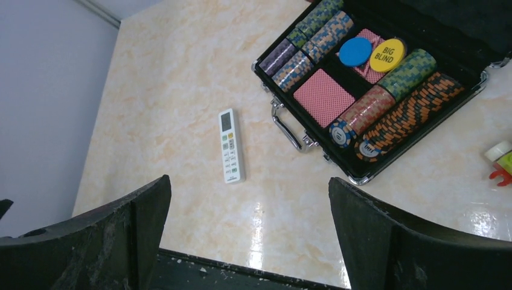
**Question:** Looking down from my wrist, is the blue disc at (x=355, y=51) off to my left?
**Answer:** no

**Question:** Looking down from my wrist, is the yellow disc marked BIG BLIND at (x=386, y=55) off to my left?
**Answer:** no

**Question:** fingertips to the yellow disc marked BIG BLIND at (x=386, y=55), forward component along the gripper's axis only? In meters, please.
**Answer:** approx. 0.26m

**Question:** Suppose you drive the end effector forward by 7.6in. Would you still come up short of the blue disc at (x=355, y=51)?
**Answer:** yes

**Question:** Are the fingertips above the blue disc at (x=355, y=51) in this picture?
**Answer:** no

